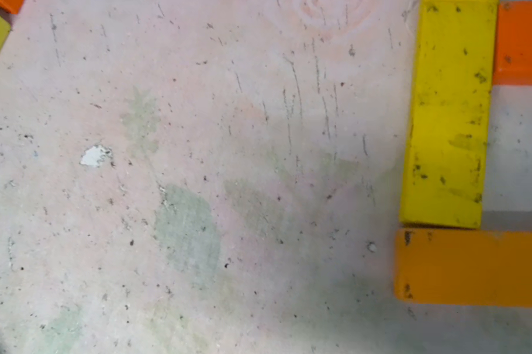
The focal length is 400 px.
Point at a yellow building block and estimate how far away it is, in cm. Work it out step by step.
Location: (444, 163)
Edges: (439, 225), (457, 2)
Size in the image = √((457 - 439)² + (225 - 2)²) = 224 px
True size ≈ 9.0 cm
Depth = focal length × true size / size in the image = 400 × 9.0 / 224 = 16.1 cm
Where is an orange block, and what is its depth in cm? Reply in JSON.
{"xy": [455, 267], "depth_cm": 15.9}
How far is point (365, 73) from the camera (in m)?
0.188
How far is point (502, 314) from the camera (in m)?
0.166
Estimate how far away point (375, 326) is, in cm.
17.4
